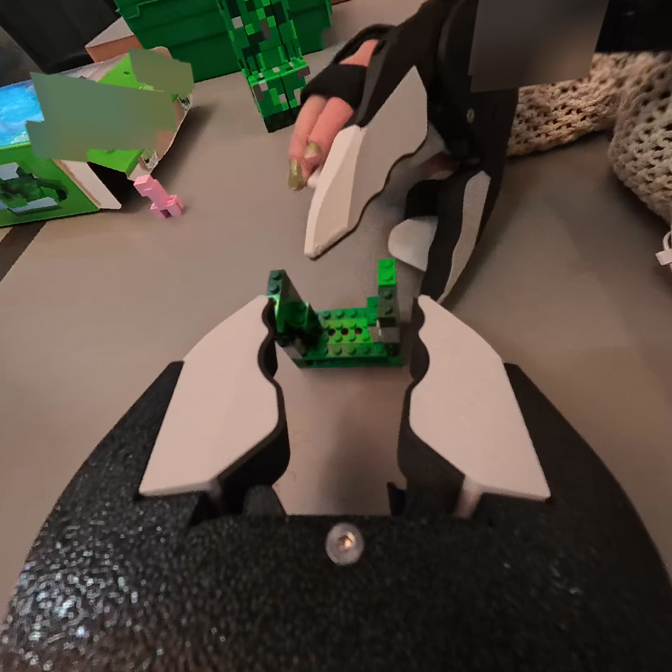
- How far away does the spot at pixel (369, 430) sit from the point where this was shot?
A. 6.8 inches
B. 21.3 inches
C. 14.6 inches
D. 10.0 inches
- A
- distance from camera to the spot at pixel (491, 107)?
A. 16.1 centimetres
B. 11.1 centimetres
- A
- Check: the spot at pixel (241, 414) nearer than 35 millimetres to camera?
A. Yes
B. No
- B
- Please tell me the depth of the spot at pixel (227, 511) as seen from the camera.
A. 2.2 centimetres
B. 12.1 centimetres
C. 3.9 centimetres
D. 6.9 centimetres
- D
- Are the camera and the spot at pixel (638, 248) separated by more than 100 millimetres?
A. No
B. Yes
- B
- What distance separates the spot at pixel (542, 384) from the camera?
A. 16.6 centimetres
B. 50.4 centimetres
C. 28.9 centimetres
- A
